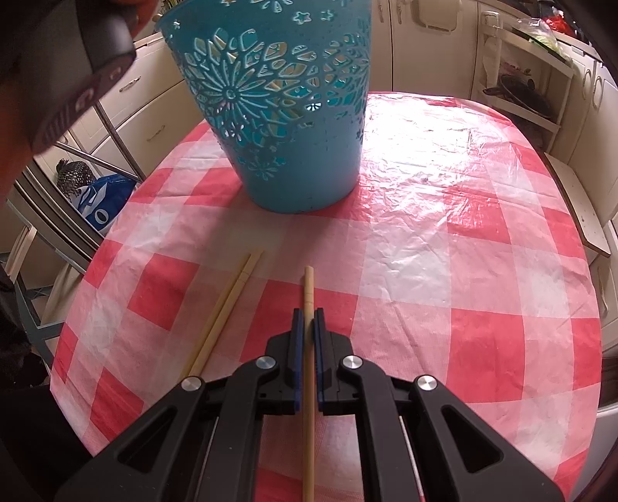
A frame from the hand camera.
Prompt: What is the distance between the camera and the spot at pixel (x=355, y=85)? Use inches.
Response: 4.0 in from the camera.

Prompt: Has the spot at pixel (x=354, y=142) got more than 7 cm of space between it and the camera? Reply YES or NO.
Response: YES

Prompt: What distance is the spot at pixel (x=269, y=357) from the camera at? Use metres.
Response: That's 0.080 m.

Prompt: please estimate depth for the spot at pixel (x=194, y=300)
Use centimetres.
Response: Roughly 14.8 cm from the viewpoint.

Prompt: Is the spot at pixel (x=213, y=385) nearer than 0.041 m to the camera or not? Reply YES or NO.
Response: NO

